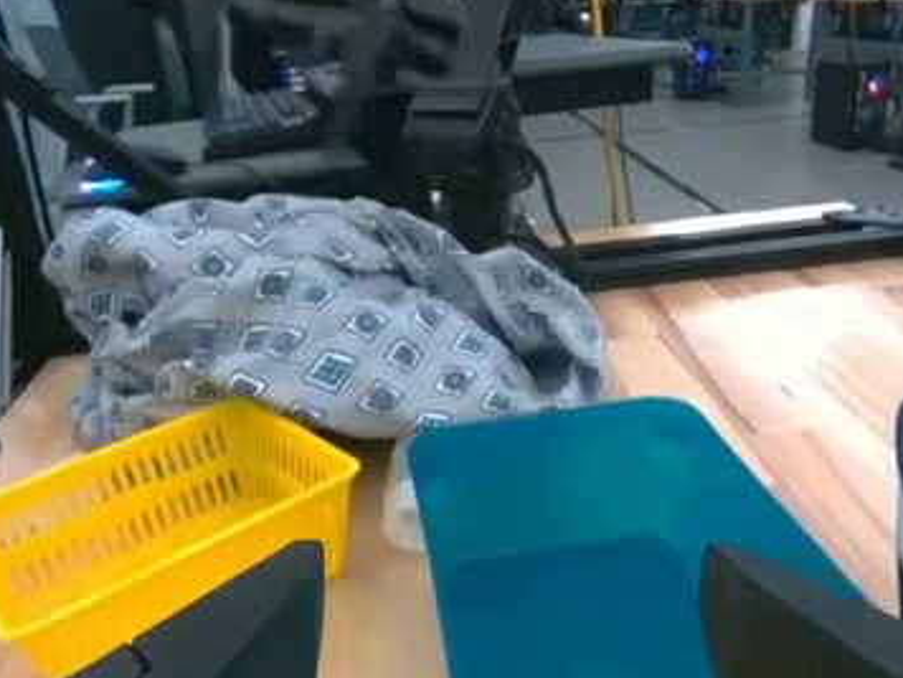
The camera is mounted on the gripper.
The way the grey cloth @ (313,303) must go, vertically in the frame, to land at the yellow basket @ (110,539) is down.
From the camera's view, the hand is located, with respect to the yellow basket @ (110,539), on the right.
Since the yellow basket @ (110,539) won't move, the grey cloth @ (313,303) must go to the left in the image to meet it.
